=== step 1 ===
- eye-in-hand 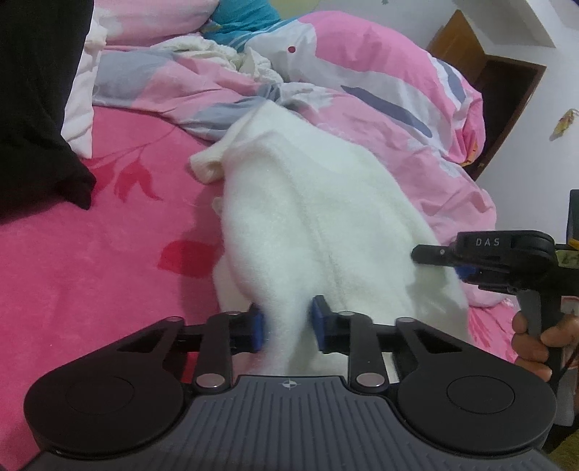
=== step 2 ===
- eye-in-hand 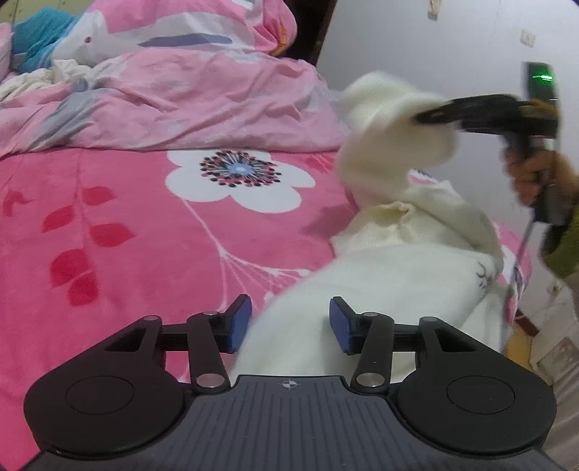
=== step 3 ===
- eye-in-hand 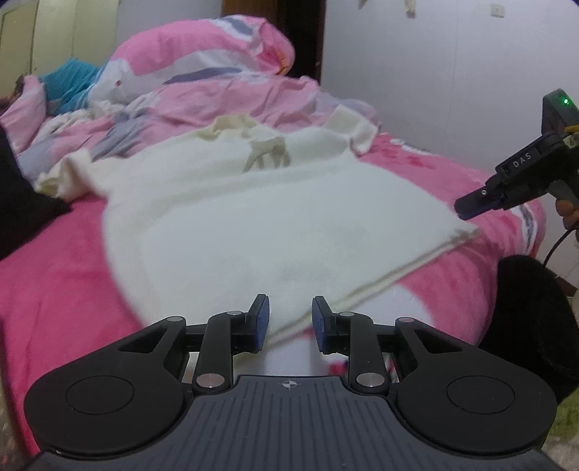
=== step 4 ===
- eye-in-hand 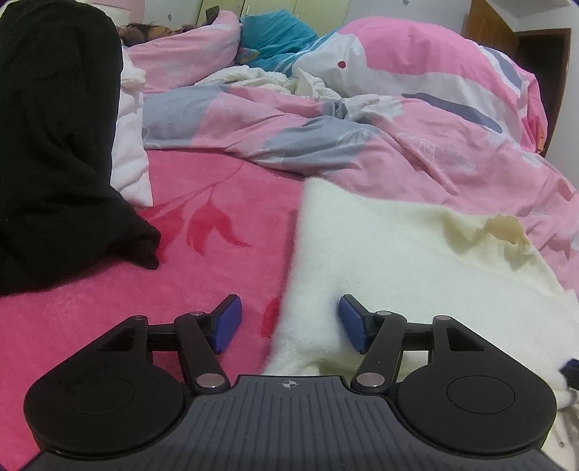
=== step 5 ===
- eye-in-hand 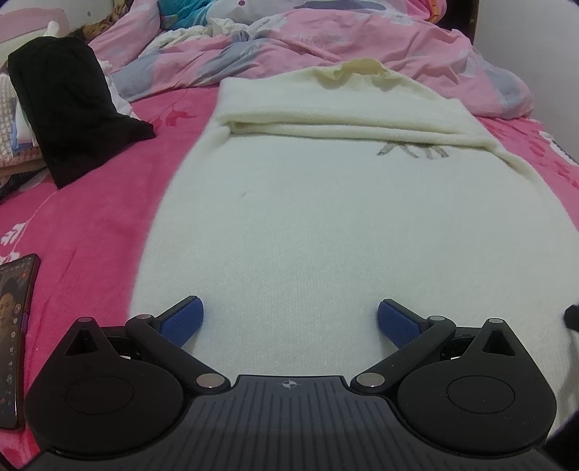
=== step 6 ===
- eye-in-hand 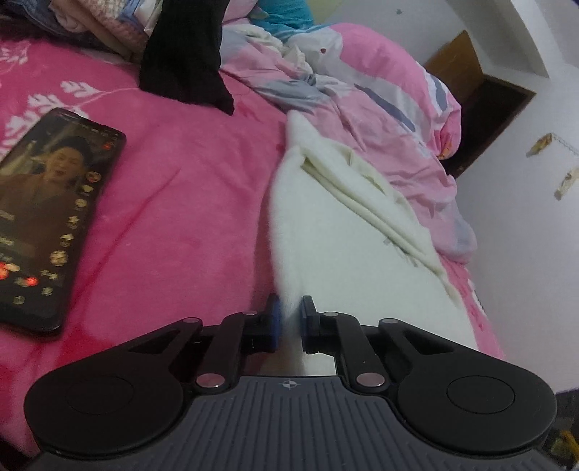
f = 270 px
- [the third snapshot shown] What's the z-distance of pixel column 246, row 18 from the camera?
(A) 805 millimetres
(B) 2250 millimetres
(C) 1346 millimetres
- (A)
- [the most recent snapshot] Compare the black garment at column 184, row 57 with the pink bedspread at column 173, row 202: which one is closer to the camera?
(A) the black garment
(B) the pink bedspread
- (B)
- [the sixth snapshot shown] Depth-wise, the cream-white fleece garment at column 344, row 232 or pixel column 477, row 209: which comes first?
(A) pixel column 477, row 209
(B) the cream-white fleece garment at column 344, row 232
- (B)
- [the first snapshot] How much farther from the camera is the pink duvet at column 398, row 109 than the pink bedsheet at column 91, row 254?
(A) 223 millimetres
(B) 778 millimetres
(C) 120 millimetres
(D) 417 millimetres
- (D)
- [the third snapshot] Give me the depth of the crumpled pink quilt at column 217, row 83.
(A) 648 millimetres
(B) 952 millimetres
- (A)
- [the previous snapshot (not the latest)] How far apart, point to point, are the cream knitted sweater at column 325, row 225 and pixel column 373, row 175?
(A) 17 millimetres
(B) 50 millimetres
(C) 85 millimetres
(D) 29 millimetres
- (C)
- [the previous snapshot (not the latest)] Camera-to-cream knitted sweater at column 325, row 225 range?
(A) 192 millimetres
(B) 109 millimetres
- (A)
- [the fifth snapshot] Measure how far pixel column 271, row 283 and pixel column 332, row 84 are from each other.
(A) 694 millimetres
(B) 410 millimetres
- (B)
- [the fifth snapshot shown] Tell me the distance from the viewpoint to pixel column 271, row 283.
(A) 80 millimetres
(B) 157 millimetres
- (B)
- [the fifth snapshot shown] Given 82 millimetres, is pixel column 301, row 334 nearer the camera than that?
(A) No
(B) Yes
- (A)
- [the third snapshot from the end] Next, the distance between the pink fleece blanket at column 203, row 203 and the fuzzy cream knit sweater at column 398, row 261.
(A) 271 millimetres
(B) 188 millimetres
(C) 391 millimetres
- (B)
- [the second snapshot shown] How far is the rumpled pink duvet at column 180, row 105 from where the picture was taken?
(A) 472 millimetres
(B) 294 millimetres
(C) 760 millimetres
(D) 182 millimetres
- (A)
